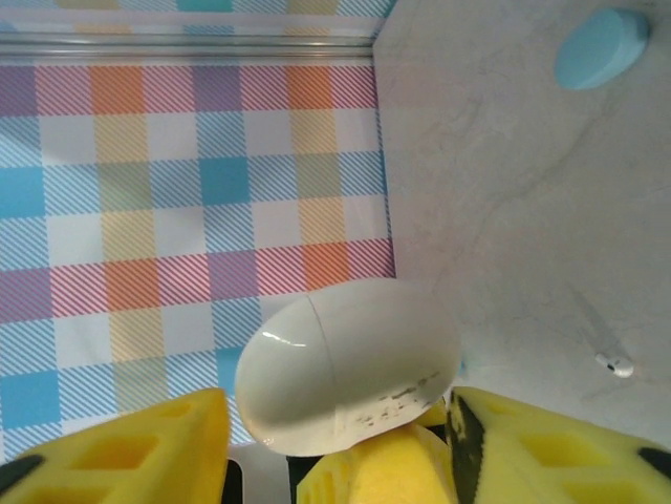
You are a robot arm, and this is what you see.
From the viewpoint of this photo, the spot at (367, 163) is 32.3 in away.
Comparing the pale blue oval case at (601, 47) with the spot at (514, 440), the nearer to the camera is the spot at (514, 440).
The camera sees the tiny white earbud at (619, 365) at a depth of 11.9 in.
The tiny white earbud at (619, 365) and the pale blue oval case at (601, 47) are 8.8 in apart.
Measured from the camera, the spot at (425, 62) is 22.4 in away.
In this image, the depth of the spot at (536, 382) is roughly 15.8 in.
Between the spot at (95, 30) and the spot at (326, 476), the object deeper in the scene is the spot at (95, 30).
